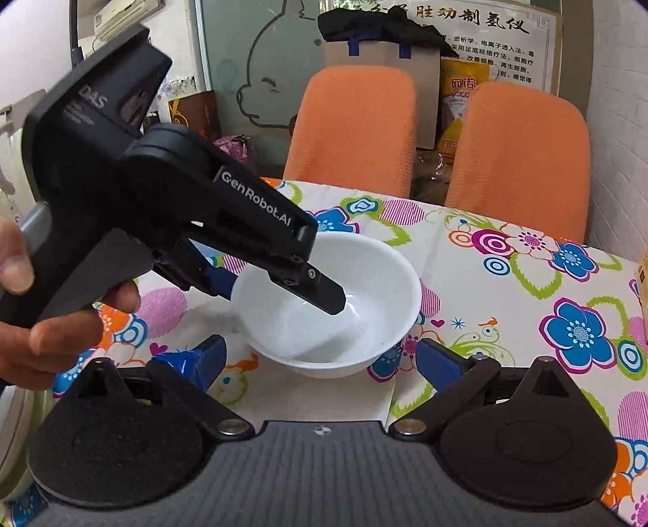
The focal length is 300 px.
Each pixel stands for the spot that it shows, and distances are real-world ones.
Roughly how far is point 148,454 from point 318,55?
1433mm

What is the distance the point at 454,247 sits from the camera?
28.1cm

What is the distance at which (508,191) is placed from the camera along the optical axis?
2.015 ft

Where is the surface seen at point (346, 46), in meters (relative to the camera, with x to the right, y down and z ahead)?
(0.072, -0.760, 0.844)

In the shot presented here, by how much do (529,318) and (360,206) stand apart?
222mm

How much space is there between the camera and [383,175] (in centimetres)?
71.2

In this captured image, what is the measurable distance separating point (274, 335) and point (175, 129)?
139 mm

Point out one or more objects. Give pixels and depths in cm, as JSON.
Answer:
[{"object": "white bowl", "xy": [364, 279], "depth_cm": 20.9}]

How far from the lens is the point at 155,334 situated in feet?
0.714

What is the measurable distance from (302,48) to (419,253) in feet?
4.227

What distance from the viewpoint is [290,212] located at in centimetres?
11.5

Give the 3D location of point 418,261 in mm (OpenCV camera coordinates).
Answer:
(84, -4, 269)

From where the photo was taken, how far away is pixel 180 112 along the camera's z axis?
1.337m

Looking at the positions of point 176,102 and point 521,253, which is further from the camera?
point 176,102

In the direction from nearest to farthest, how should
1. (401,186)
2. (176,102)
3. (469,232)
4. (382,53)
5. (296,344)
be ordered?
(296,344) < (469,232) < (401,186) < (382,53) < (176,102)

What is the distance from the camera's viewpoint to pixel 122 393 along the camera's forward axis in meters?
0.059

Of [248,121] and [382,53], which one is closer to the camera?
[382,53]

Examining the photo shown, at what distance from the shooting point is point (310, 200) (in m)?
0.368
